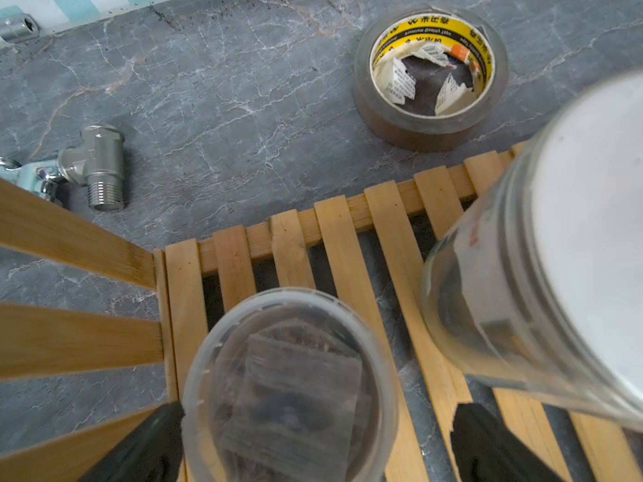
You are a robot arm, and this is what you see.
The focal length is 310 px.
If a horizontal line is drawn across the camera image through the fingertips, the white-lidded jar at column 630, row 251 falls above it.
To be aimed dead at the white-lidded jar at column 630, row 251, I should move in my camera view up.
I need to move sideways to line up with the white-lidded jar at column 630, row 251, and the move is 69 millimetres to the right.
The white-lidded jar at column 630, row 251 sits 67 millimetres from the camera.
